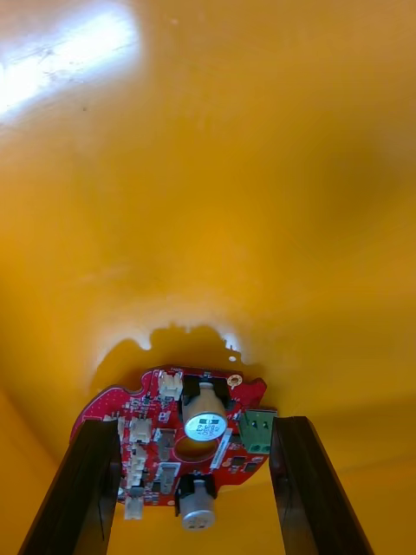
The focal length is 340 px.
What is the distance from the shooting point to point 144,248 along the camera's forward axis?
120mm

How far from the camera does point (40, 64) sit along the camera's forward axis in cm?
9.8

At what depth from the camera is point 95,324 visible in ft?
0.44

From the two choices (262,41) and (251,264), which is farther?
(251,264)

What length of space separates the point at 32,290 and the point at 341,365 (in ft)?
0.41

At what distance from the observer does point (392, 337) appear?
13.3 cm

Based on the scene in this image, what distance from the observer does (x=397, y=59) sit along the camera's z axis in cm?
9.5

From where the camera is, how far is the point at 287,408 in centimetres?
14.9

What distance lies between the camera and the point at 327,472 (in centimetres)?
8.3

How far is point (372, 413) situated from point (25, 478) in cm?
15.9

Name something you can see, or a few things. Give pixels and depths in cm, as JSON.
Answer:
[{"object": "circuit board", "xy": [147, 416], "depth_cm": 13.7}]

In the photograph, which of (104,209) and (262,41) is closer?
(262,41)

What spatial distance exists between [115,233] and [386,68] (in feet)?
0.32

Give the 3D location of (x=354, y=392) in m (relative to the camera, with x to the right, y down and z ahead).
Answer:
(0.066, 0.053, 0.145)

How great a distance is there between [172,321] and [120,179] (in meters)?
0.06

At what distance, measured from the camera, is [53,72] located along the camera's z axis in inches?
3.88

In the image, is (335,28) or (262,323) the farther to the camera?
(262,323)

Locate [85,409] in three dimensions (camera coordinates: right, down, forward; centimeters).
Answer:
(-4.6, 5.7, 13.7)
